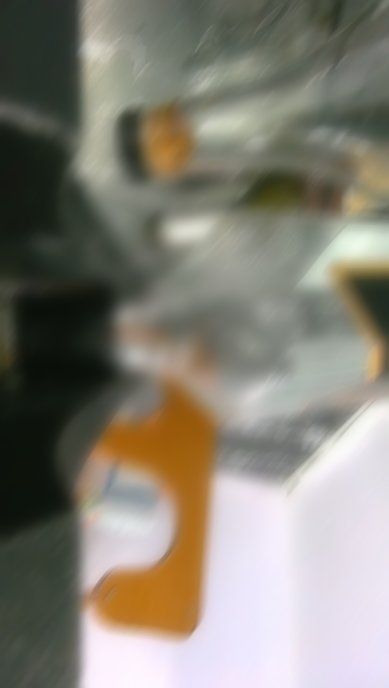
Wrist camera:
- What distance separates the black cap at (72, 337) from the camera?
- The depth is 0.106 metres.
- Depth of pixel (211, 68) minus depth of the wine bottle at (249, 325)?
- Roughly 0.101 metres.
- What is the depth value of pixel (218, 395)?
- Its depth is about 0.112 metres.
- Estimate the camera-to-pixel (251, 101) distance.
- 0.128 metres.
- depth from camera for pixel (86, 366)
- I'd estimate 0.110 metres.
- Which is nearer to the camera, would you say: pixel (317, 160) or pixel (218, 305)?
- Pixel (218, 305), it seems.
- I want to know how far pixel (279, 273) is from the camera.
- Its depth is about 0.110 metres.
